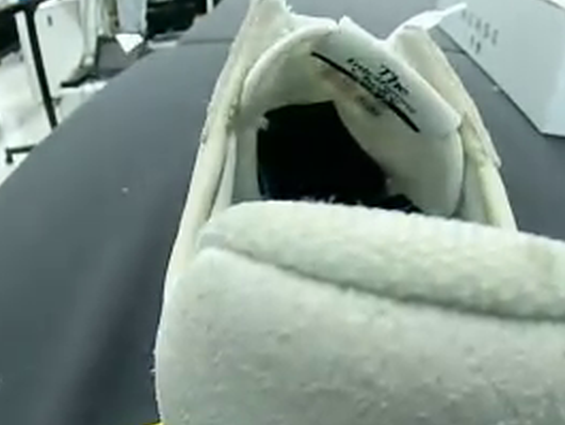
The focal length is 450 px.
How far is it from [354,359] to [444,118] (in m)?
0.069

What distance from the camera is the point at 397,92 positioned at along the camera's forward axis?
0.096 meters

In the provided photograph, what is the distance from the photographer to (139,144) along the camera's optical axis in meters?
0.303

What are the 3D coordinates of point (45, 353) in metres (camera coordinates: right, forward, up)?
(-0.100, 0.163, -0.054)

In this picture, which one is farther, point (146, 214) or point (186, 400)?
point (146, 214)

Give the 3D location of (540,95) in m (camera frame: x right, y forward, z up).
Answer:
(0.199, 0.307, 0.099)

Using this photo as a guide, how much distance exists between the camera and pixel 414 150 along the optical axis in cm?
10.2

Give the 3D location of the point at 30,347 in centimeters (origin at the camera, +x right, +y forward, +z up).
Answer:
(-10.9, 16.6, -5.3)

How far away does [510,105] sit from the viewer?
352mm

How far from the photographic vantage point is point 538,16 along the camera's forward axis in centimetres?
30.0

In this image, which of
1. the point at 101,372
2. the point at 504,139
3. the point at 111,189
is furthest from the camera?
the point at 504,139

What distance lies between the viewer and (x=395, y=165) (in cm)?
10.7

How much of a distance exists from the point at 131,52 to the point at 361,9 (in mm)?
1342

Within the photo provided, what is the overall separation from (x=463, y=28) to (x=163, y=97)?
0.359 m

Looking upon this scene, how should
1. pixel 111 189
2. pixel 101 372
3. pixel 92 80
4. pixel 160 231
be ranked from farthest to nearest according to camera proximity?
pixel 92 80, pixel 111 189, pixel 160 231, pixel 101 372

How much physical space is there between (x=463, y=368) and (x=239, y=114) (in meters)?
0.079

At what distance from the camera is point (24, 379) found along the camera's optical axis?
152 millimetres

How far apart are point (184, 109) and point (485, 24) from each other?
319 millimetres

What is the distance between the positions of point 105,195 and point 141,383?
0.136m

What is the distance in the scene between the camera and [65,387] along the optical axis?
0.491 ft

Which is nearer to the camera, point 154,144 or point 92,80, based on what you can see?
point 154,144

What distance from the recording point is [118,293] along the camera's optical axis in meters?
0.189

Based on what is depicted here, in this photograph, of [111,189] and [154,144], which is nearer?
[111,189]
